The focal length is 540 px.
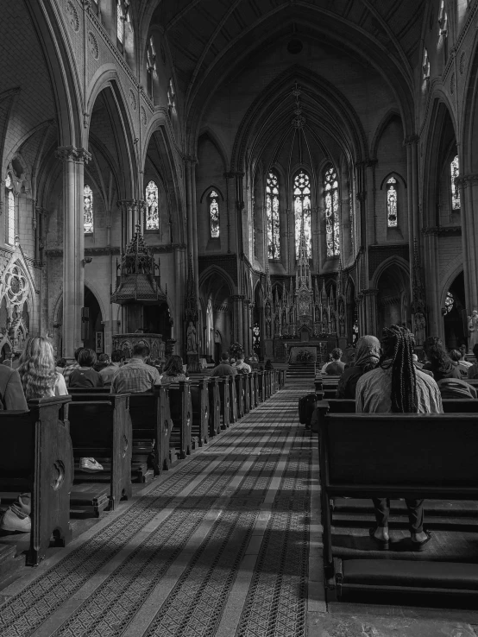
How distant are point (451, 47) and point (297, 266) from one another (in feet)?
64.0

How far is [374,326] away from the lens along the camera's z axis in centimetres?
3086

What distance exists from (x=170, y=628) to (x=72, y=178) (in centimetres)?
1491

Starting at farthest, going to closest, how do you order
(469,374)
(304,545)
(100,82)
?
(100,82) → (469,374) → (304,545)

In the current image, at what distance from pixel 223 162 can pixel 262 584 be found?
3208cm

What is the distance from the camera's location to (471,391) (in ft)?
17.2

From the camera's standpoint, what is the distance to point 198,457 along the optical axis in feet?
24.3

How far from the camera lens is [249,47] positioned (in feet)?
100

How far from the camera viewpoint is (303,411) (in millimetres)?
10414

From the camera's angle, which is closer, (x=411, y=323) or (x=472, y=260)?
(x=472, y=260)

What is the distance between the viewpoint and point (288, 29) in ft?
100

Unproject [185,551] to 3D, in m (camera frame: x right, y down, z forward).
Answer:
(-0.38, 1.62, 3.79)

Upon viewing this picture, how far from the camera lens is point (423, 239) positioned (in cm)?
2720

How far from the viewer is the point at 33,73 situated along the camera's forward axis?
790 inches

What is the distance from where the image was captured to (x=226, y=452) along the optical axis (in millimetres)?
7801

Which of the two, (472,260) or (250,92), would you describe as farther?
(250,92)

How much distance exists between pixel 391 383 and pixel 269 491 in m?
2.38

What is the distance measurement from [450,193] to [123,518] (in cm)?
2681

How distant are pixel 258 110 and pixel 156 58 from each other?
8.95 metres

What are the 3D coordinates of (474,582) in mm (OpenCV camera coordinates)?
(1251, 1397, 2877)

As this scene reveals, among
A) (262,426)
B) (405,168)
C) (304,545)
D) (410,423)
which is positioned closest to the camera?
(410,423)

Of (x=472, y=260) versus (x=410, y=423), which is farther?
(x=472, y=260)

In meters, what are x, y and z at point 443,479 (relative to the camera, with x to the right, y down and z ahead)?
(1.13, 0.88, 2.98)
